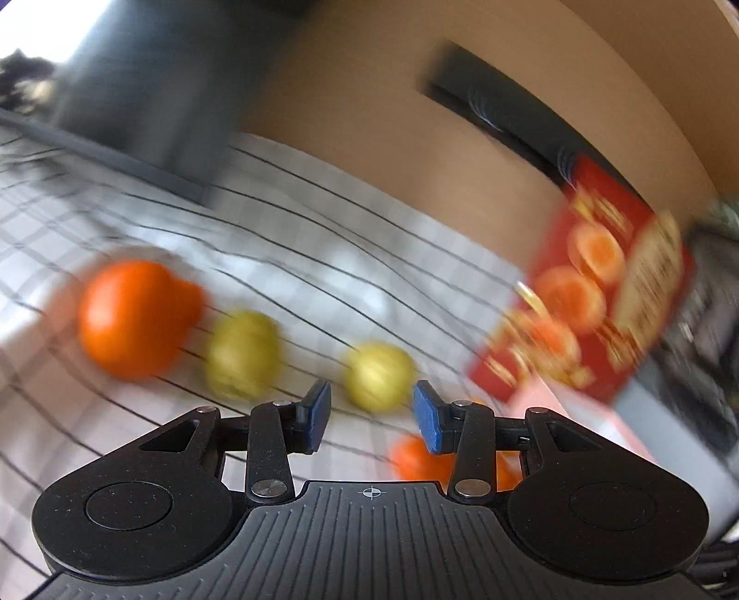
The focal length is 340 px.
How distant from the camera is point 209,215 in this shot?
1.135 feet

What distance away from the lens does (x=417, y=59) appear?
354mm

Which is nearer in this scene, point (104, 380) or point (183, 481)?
point (183, 481)

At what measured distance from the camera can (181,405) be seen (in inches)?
7.30

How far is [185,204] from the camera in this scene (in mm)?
337

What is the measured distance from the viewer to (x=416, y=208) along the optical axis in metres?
0.43

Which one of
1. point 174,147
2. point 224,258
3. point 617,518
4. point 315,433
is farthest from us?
point 224,258

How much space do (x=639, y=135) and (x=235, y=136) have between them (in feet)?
1.92

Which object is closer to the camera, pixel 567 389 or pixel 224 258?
pixel 224 258

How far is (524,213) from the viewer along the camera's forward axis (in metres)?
0.44

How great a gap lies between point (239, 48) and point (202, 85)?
0.149 ft

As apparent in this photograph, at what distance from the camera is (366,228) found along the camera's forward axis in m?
0.43

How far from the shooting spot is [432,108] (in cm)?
38.1

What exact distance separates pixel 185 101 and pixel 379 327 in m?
0.30

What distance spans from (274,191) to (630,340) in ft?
1.66

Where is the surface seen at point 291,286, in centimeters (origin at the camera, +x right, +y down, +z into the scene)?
(-7.9, -1.8, 34.1)

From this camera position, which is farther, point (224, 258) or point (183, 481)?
point (224, 258)

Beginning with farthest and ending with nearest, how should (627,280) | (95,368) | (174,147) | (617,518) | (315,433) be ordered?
(627,280)
(174,147)
(95,368)
(315,433)
(617,518)

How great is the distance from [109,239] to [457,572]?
11.76 inches

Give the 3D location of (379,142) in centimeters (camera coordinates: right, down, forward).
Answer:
(1.2, -20.0, 39.3)

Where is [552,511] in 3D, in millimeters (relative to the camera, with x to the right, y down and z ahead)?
(34, 38, 48)

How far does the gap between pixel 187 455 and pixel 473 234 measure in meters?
0.44

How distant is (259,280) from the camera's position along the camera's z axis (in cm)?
32.8
